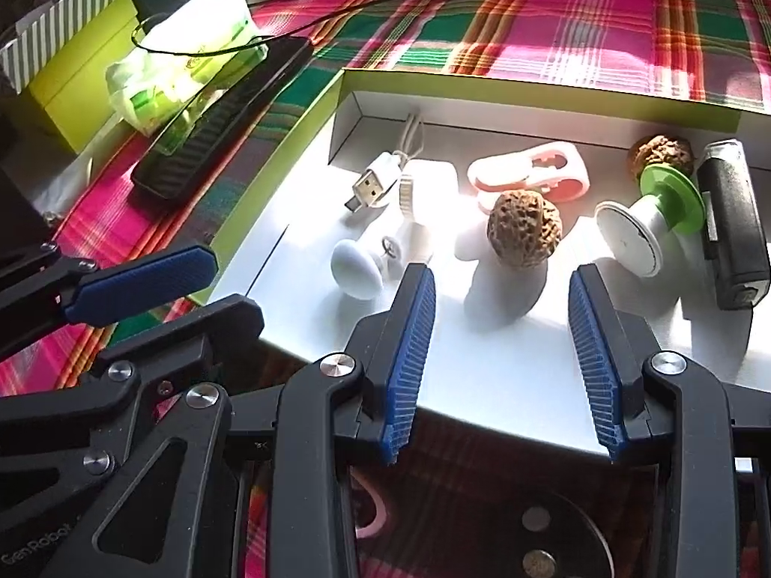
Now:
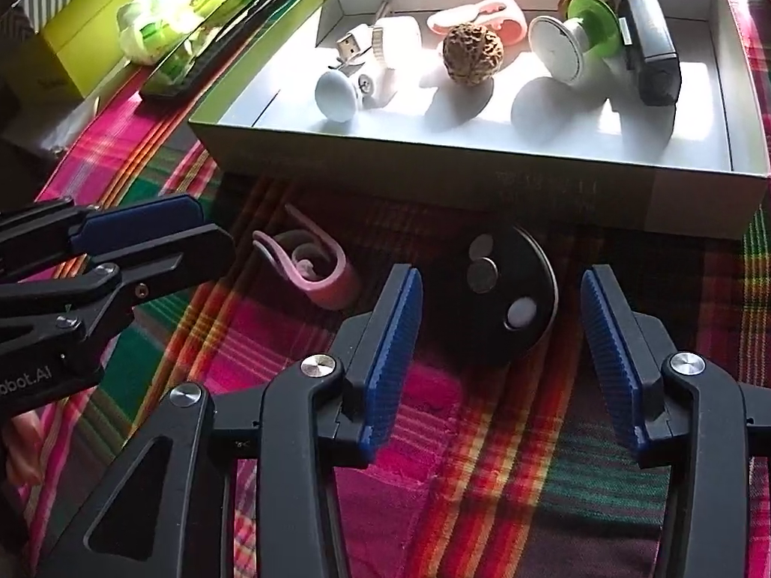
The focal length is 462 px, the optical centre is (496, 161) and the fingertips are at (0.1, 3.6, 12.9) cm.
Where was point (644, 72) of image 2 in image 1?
[730, 282]
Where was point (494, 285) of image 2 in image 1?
[551, 575]
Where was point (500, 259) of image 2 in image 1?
[555, 542]
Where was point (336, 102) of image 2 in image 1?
[356, 282]
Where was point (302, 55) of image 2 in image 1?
[313, 177]
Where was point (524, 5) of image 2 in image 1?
[586, 144]
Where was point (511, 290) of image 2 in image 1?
[565, 569]
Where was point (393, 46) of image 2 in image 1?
[424, 198]
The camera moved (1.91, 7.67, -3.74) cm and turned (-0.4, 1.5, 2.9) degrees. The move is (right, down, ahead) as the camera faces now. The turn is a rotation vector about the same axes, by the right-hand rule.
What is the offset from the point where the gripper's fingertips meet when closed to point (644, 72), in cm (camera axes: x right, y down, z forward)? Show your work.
In image 1: (730, 282)
Lens distortion: too large to triangulate
Depth by eye ≈ 18.3 cm
Right of the camera ≈ 6.2 cm
Down from the camera ≈ -3.7 cm
From the fingertips = (right, down, depth) - fingertips = (6.2, -3.7, 18.3) - (0.1, 3.6, 12.9) = (6.1, -7.3, 5.4) cm
Between the fingers? no
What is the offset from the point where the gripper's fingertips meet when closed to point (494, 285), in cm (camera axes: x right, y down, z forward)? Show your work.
In image 1: (551, 575)
Lens distortion: too large to triangulate
Depth by eye ≈ 12.8 cm
Right of the camera = (x - centre x) · depth / focal length = (494 - 496) · 12.8 / 462 = -0.1 cm
Down from the camera = (y - centre y) · depth / focal length = (285 - 161) · 12.8 / 462 = 3.4 cm
From the fingertips = (right, down, depth) - fingertips = (-0.1, 3.4, 12.8) - (0.1, 3.6, 12.9) = (-0.2, -0.2, -0.1) cm
Between the fingers? yes
